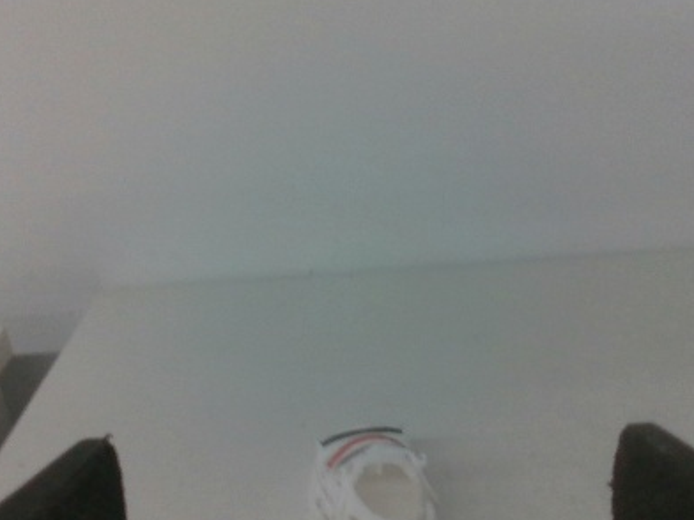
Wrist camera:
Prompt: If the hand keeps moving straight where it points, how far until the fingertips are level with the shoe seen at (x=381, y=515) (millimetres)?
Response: 181 millimetres.

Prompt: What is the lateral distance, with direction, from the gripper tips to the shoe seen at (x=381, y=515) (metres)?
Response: 0.012 metres right.

